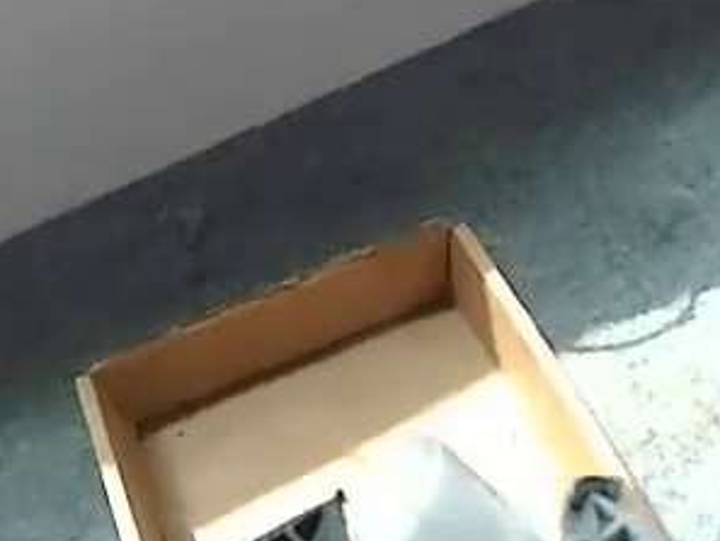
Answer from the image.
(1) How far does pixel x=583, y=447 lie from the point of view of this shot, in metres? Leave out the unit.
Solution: 0.356
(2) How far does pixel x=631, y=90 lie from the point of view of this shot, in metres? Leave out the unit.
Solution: 0.499
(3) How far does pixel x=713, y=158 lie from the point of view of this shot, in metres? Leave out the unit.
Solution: 0.466
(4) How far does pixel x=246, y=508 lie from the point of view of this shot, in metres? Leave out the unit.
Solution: 0.396
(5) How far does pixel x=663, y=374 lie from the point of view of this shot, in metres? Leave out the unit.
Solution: 0.406
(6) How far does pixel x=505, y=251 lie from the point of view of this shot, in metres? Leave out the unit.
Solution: 0.454
